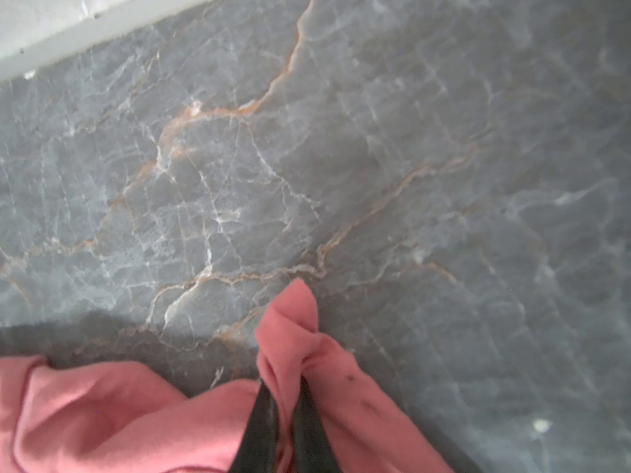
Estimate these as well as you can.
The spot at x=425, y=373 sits 9.4 centimeters from the camera.
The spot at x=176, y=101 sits 11.2 centimeters from the camera.
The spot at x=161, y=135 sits 11.3 centimeters from the camera.
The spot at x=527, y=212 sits 9.0 centimeters from the camera.
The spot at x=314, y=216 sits 10.1 centimeters from the camera.
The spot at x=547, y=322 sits 8.9 centimeters from the camera.
